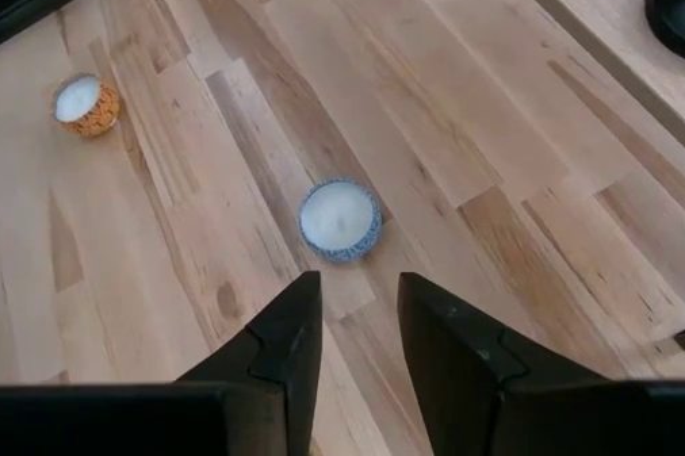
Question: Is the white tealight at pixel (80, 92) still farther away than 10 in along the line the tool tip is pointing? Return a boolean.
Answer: true

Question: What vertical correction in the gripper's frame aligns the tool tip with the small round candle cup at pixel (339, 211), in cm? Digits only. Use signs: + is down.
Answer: 6.2

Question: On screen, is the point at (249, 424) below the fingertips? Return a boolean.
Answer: true

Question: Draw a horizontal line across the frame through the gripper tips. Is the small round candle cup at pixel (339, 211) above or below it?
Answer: above

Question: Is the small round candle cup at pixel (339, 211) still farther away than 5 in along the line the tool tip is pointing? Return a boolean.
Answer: true

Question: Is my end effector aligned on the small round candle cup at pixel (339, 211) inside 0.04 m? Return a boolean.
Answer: false

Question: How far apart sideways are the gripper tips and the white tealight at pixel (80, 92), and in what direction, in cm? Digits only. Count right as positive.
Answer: -25.6

